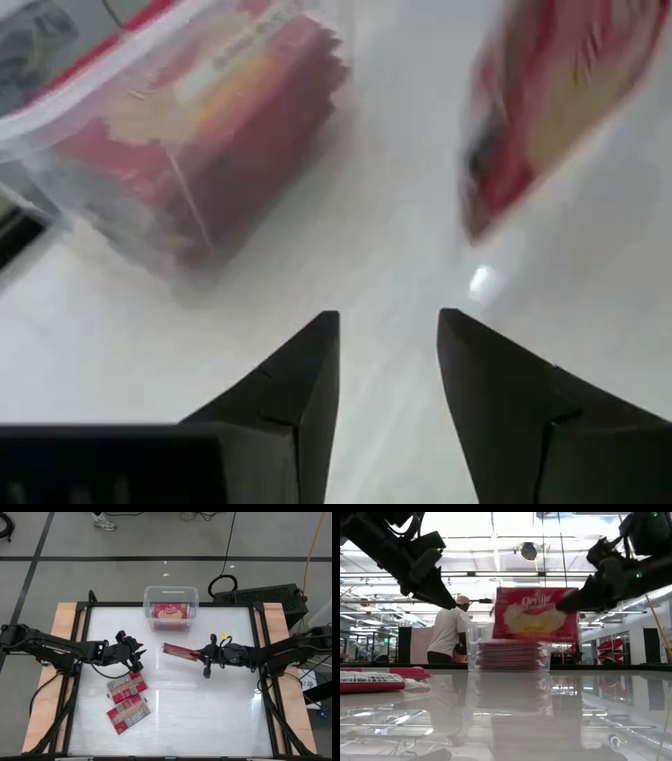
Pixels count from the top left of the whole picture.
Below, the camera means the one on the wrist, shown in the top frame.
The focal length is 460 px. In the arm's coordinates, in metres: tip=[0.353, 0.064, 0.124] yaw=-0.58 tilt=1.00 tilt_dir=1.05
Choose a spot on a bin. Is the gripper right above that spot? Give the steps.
Bin: at (152, 156)
Where the gripper would land: (395, 468)
Gap right in the picture ≈ -0.101 m
Gap up in the picture ≈ 0.105 m
Picture right, in the arm's axes = (cos(yaw), sin(yaw)) = (cos(-0.58), sin(-0.58)) = (0.836, -0.548)
Picture up, in the arm's axes = (-sin(yaw), cos(yaw)) = (0.548, 0.836)
Move = gap right × picture right + gap up × picture up = -0.101 × (0.836, -0.548) + 0.105 × (0.548, 0.836) = (-0.027, 0.143) m
Target = tip + move = (0.353, 0.064) + (-0.027, 0.143) = (0.326, 0.207) m
Distance to move = √((-0.027)² + 0.143²) = 0.146 m
Lined up (within 0.02 m)? 0.146 ≥ 0.02, so no
